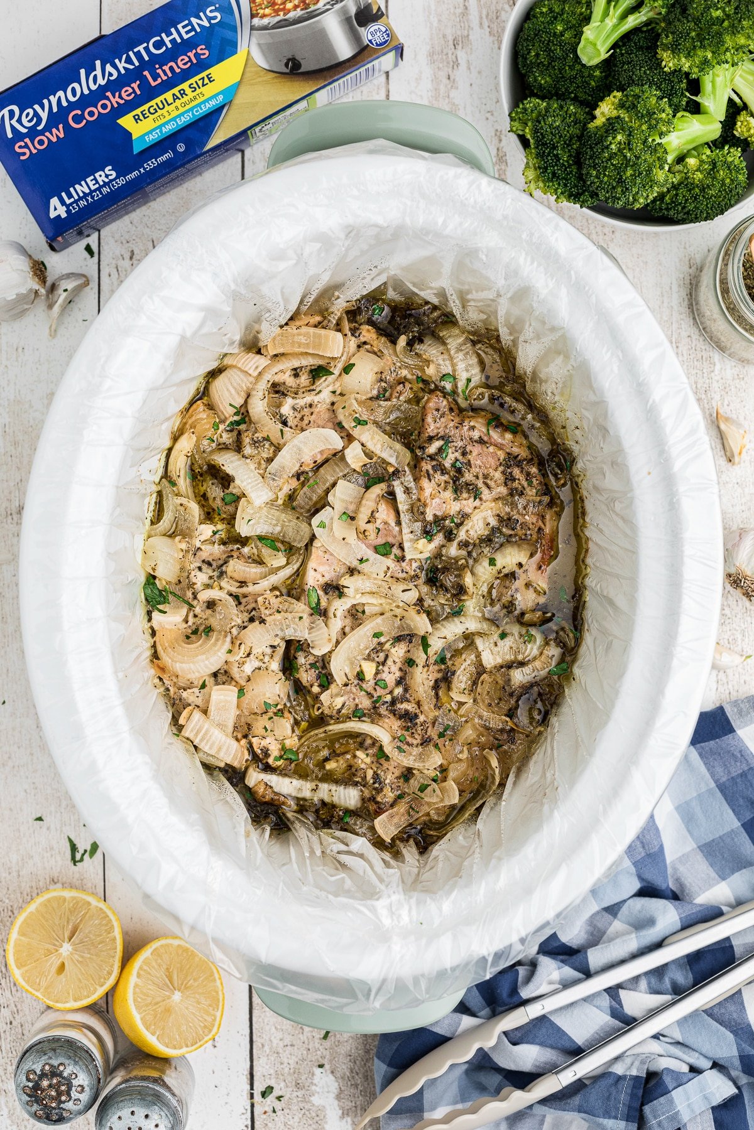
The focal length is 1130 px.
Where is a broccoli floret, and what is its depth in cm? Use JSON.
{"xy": [638, 146], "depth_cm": 49.6}
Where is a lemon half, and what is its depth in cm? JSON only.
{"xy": [169, 999], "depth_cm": 56.3}
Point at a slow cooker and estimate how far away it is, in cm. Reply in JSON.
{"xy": [638, 579], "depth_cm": 47.0}
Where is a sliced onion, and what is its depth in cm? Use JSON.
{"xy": [308, 789], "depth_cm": 53.7}
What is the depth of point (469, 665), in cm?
54.2
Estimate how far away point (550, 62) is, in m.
0.524
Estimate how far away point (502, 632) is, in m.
0.540
